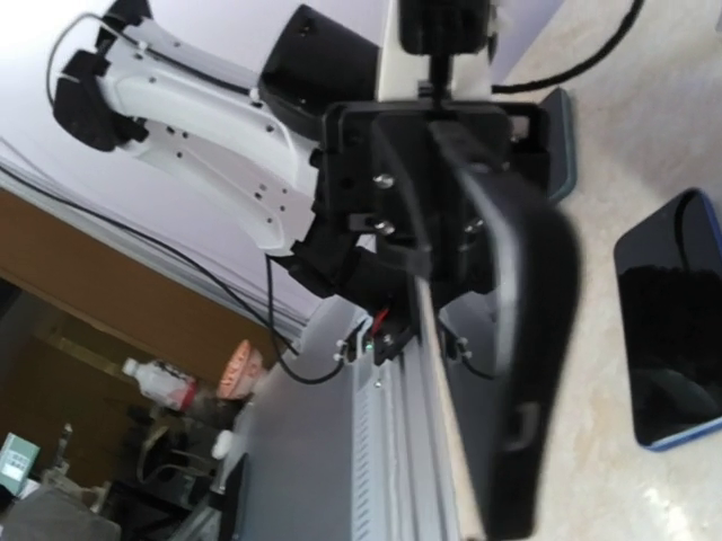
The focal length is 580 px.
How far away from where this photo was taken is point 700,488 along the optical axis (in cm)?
22.7

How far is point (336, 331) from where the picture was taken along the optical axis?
2.578 ft

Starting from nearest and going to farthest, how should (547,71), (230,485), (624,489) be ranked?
(624,489)
(547,71)
(230,485)

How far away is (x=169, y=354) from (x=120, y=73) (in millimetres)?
1481

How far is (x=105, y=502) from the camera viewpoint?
2.824m

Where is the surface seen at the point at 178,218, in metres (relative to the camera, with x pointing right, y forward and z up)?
(-0.267, 0.849, 0.080)

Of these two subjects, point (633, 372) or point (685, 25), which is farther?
point (685, 25)

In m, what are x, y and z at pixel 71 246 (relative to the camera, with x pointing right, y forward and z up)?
(-0.881, 1.678, 0.076)

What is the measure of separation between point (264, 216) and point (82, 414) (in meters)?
5.416

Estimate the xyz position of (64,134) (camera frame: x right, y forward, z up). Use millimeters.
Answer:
(-424, 775, 199)

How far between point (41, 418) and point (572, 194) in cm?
557.2

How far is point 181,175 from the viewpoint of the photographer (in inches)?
19.83

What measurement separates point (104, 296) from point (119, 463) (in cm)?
421.3

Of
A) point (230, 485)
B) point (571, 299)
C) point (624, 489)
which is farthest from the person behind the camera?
point (230, 485)

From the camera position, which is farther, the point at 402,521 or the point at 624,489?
the point at 402,521

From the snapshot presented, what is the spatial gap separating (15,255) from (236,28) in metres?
1.301

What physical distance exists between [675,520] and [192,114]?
375 mm

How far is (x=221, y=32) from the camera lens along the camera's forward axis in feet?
2.261

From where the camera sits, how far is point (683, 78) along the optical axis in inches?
14.76

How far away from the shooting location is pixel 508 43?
70.1 cm

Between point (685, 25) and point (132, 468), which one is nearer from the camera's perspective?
point (685, 25)

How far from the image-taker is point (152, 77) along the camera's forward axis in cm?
37.4

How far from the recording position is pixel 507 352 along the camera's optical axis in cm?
9.3
